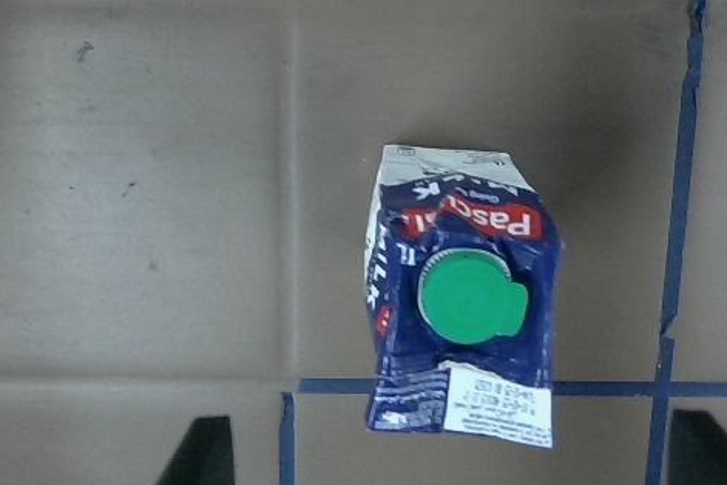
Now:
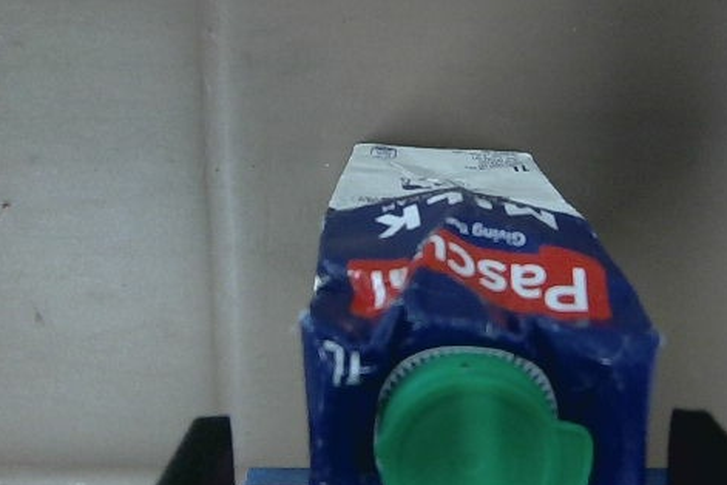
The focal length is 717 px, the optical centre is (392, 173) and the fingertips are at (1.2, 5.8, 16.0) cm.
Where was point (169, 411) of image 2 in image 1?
[243, 335]
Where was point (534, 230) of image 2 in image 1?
[504, 195]
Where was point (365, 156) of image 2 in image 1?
[394, 153]
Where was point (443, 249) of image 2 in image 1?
[454, 202]
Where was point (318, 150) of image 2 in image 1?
[359, 149]
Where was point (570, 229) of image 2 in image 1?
[525, 196]
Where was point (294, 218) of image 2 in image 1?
[339, 197]
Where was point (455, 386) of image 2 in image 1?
[461, 266]
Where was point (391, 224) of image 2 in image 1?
[422, 192]
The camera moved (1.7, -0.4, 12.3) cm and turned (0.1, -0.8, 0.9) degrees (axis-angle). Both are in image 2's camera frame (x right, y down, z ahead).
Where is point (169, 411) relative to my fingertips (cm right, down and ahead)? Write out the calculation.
Match in image 1: (243, 335)
Lens distortion: small
Corrected for the turn = (243, 335) rotated by (-0.1, 0.8, -0.9) degrees = (256, 338)
Parallax in x = 256 - 169 = 87 px
Pixels from centre = 256 - 392 = -136 px
Depth = (focal length * move right - pixels from centre * move ahead) / parallax = (717 * 1.7 - (-136) * 12.3) / 87 = (1218.9 - (-1672.8)) / 87 = 2891.7 / 87 = 33.2 cm
Right of the camera = (x - centre x) * depth / focal length = (169 - 392) * 33.2 / 717 = -10.3 cm
Down from the camera = (y - centre y) * depth / focal length = (411 - 173) * 33.2 / 717 = 11.0 cm
From the fingertips = (right, down, depth) - fingertips = (-10.3, 11.0, 33.2) - (1.2, 5.8, 16.0) = (-11.5, 5.2, 17.2) cm
Between the fingers? no
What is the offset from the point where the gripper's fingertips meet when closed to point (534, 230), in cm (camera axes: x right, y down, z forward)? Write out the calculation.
Match in image 1: (504, 195)
Lens distortion: small
Corrected for the turn = (504, 195) rotated by (-0.1, 0.8, -0.9) degrees = (515, 194)
Parallax in y = 194 - 230 = -36 px
Pixels from centre = 194 - 173 = 21 px
Depth = (focal length * move down - pixels from centre * move ahead) / parallax = (717 * (-0.4) - 21 * 12.3) / (-36) = (-286.8 - 258.3) / (-36) = -545.1 / (-36) = 15.1 cm
Right of the camera = (x - centre x) * depth / focal length = (534 - 392) * 15.1 / 717 = 3.0 cm
Down from the camera = (y - centre y) * depth / focal length = (230 - 173) * 15.1 / 717 = 1.2 cm
From the fingertips = (right, down, depth) - fingertips = (3.0, 1.2, 15.1) - (1.2, 5.8, 16.0) = (1.8, -4.6, -0.9) cm
Between the fingers? no
